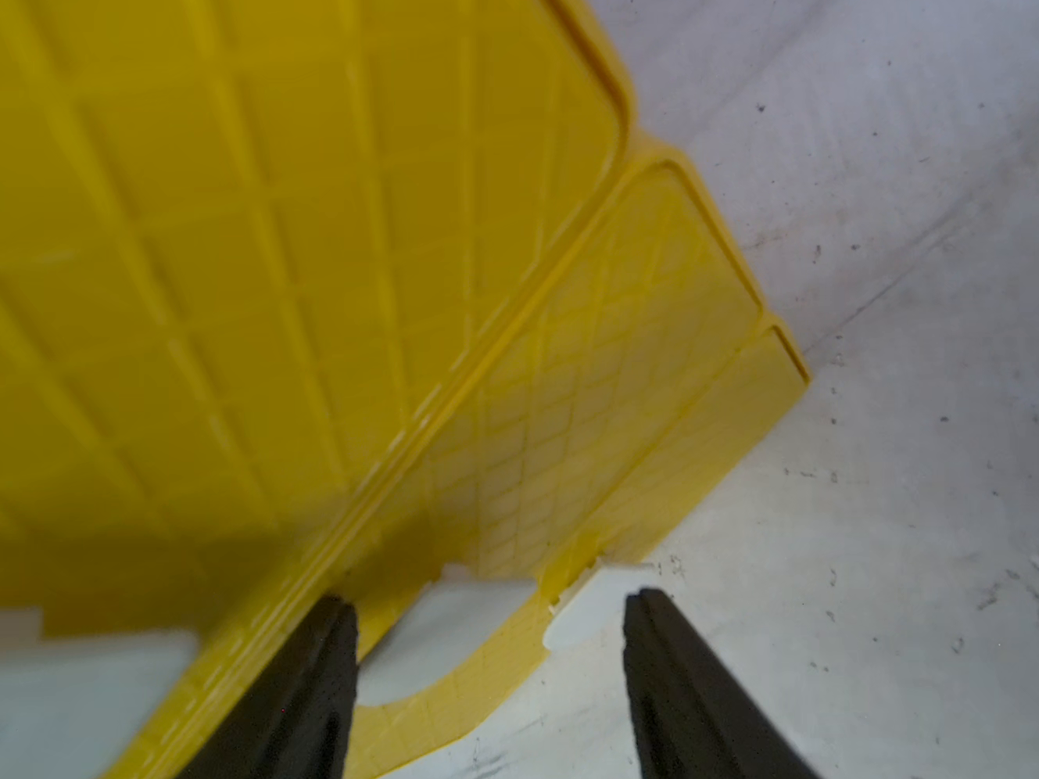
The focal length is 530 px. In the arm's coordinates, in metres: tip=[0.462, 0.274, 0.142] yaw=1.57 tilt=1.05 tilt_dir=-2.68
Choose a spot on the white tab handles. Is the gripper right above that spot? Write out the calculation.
White tab handles: pixel (451, 618)
Spot straight below the gripper: (488, 620)
Error right in the picture: about -0.013 m
Error up in the picture: about -0.001 m
Picture right, in the arm's axes = (cos(yaw), sin(yaw)) = (cos(1.57), sin(1.57)) = (0.001, 1.000)
Picture up, in the arm's axes = (-sin(yaw), cos(yaw)) = (-1.000, 0.001)
Move = error right * picture right + error up * picture up = -0.013 * (0.001, 1.000) + (-0.001) * (-1.000, 0.001) = (0.001, -0.013) m
Target = tip + move = (0.462, 0.274) + (0.001, -0.013) = (0.463, 0.261) m
Length of the move = sqrt(0.001^2 + (-0.013)^2) = 0.013 m
Lined up (within 0.02 m)? 0.013 < 0.02, so yes
